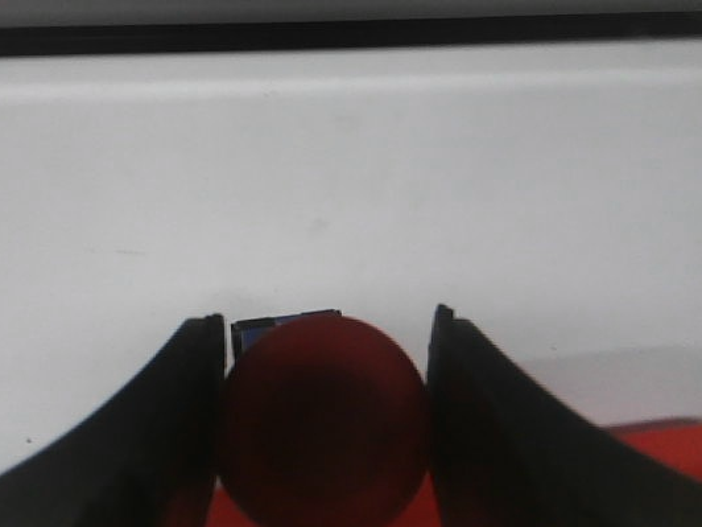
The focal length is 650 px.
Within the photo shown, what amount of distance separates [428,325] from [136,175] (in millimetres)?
142

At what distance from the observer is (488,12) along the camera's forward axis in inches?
11.63

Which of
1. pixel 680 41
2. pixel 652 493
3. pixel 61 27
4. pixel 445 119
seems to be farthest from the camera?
pixel 680 41

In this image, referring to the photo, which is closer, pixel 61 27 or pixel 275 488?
pixel 275 488

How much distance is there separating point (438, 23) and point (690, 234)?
15.2 cm

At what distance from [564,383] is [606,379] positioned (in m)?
0.02

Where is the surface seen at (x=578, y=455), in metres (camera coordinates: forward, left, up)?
(0.077, -0.026, -0.022)

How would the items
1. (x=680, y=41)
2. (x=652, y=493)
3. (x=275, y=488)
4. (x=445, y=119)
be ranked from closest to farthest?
(x=652, y=493)
(x=275, y=488)
(x=445, y=119)
(x=680, y=41)

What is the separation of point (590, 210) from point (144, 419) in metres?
0.26

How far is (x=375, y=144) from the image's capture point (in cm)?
29.5

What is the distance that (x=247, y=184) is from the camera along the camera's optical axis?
28.3 cm

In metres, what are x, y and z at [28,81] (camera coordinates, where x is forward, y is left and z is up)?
(0.276, 0.142, 0.080)

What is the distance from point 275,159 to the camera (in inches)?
11.28

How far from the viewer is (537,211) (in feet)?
0.98

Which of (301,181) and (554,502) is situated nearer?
(554,502)

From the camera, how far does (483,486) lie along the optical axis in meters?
0.09

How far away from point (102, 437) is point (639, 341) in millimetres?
263

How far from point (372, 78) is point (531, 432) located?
0.24 m

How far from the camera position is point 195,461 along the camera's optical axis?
0.329 feet

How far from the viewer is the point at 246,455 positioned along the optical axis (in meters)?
0.11

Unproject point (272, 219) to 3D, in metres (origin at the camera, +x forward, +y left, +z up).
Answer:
(0.281, 0.034, 0.019)

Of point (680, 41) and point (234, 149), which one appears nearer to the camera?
point (234, 149)

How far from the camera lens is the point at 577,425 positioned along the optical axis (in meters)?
0.09
